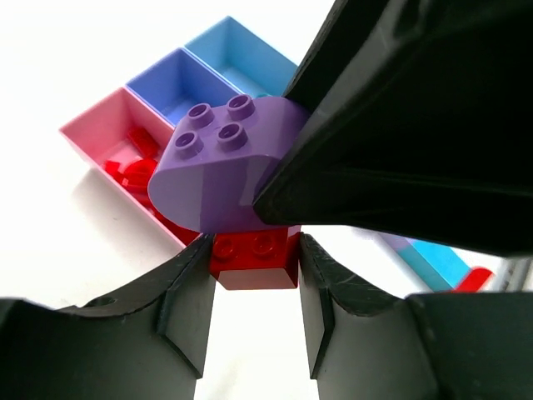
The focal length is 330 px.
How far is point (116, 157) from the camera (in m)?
0.355
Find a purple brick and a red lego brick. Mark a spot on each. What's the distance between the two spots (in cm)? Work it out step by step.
Purple brick: at (222, 152), depth ~ 10.4 cm
Red lego brick: at (248, 260), depth ~ 12.2 cm
Offset across the image ~ 3.8 cm
Depth offset = 12.2 - 10.4 = 1.8 cm
Straight-line distance = sqrt(offset across the image**2 + depth offset**2) = sqrt(3.8**2 + 1.8**2) = 4.2 cm
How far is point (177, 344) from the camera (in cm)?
8.2
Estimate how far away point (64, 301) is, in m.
0.299
